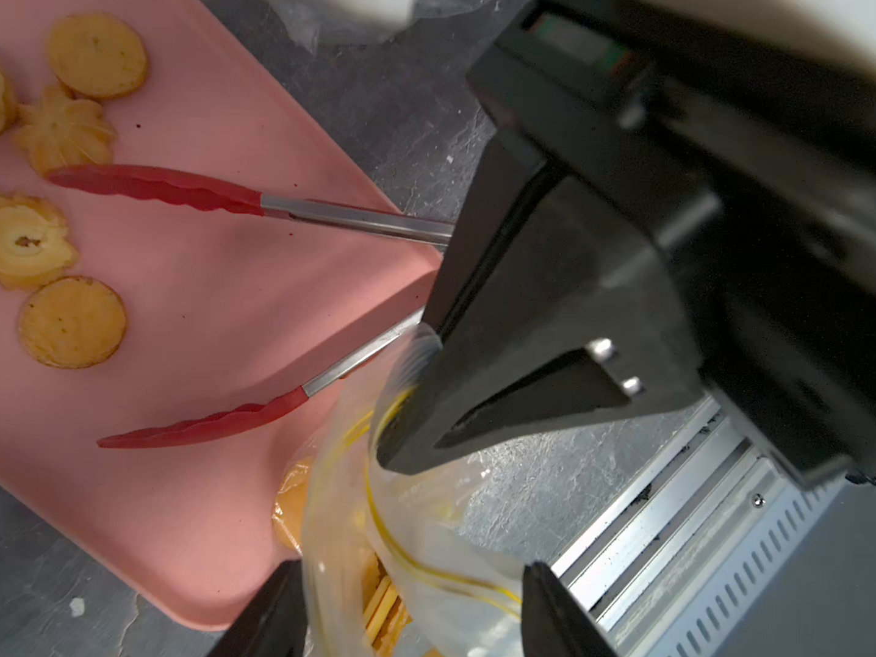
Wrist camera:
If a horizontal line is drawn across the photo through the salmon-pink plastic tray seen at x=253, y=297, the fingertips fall below it.
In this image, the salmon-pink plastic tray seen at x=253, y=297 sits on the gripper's left.
